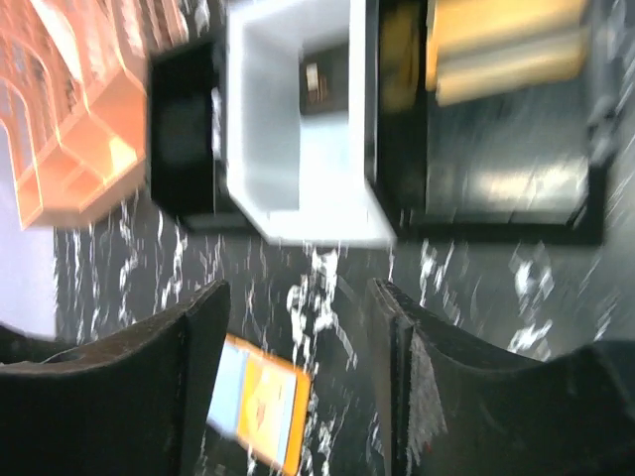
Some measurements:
The holder at column 330, row 188 farther than the spot at pixel column 576, row 330 by? Measure in cm. No need to be exact. Number only.
=> 10
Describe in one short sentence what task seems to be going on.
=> The gripper seems to be sorting or picking up items around some bins on a dark speckled surface.
Looking at this photo, what's the depth of the spot at pixel column 293, row 189? Measure in cm. No need to be exact. Number only.
=> 35
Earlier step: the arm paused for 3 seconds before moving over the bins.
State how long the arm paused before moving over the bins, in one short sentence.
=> The arm paused for 3 seconds.
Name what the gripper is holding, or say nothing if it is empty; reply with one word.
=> Nothing
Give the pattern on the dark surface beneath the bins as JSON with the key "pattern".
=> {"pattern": "speckled"}
